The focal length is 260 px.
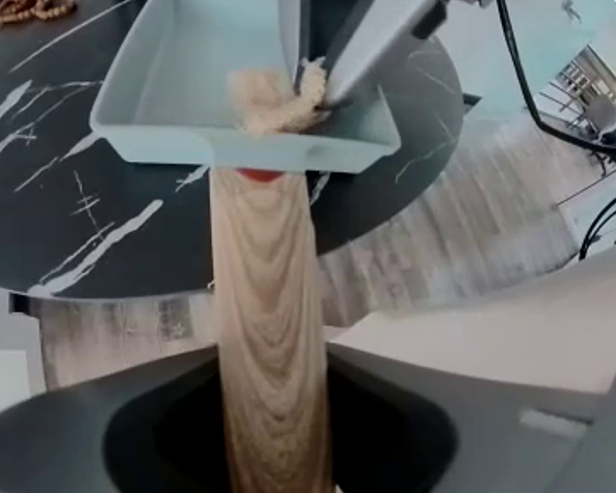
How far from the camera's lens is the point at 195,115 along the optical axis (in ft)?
0.446

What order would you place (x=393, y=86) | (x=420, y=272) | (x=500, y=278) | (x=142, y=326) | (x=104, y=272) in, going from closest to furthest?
(x=104, y=272)
(x=393, y=86)
(x=142, y=326)
(x=420, y=272)
(x=500, y=278)

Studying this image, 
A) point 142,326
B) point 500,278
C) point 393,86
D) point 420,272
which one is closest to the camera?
point 393,86

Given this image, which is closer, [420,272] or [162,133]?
[162,133]

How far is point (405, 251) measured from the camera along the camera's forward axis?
1009 millimetres

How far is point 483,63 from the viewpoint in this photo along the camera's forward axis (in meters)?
1.183

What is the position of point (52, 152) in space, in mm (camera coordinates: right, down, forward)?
(-152, -53, 103)

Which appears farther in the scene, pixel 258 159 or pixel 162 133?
pixel 258 159

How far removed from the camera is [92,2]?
14.4 centimetres

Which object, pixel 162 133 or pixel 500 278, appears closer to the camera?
pixel 162 133

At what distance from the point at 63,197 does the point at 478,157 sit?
1.853 meters

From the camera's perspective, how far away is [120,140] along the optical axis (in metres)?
0.095

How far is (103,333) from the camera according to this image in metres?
0.618

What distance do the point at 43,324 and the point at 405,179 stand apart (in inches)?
39.48

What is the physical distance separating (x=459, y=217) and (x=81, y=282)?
1.383 metres

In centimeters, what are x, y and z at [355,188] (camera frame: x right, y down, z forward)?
(3.0, -3.6, 15.9)

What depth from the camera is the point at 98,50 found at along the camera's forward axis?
13.1 centimetres

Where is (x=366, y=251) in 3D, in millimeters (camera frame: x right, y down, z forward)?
(214, 20, 955)

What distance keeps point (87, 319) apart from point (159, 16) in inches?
33.11

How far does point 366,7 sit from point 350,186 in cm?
9.8

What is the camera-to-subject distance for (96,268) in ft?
0.325

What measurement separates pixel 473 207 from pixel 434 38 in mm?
1155

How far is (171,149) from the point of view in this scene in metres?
0.108
